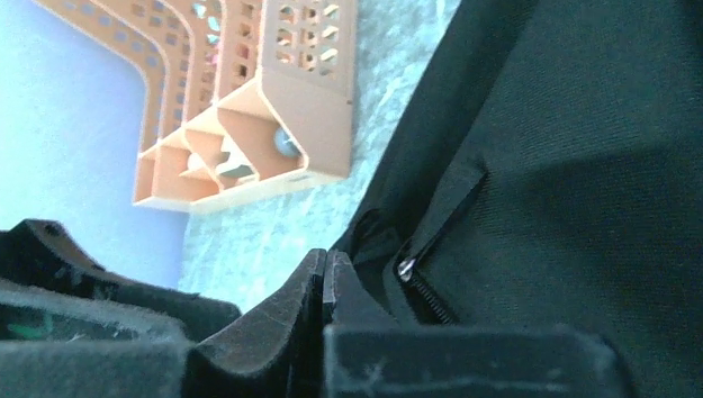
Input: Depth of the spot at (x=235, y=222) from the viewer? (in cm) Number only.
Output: 56.6
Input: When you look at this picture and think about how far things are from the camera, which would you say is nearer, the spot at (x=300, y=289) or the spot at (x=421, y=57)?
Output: spot at (x=300, y=289)
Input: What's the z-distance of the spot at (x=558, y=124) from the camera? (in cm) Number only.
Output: 14.6
